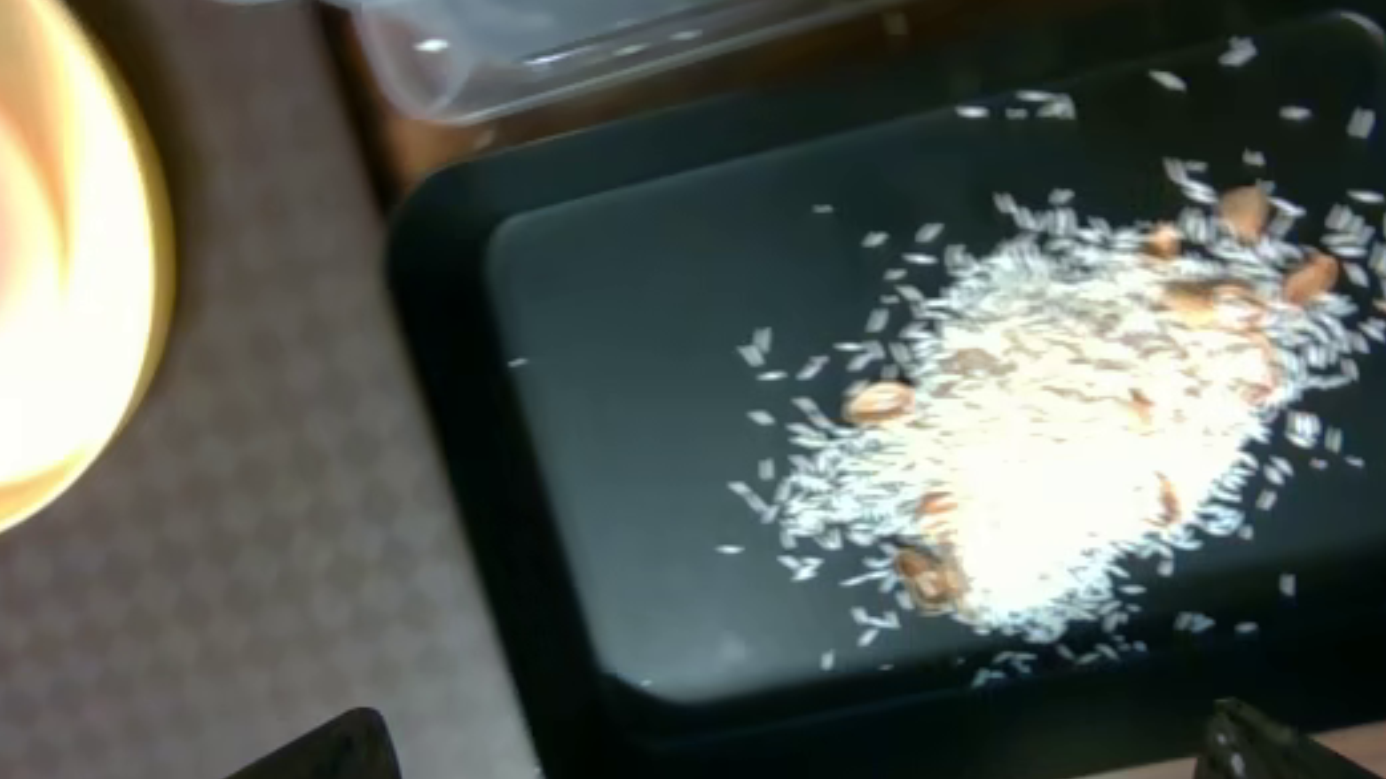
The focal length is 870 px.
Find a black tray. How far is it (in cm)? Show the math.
Location: (602, 248)
Endpoints: (956, 50), (1090, 771)
Size in the image = sqrt((1090 - 956)^2 + (771 - 50)^2) = 733 px
Real size: about 19.7 cm
Depth = focal length * real size / size in the image = 870 * 19.7 / 733 = 23.4 cm
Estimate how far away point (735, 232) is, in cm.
23.9
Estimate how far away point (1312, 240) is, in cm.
23.2
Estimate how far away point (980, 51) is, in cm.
22.5
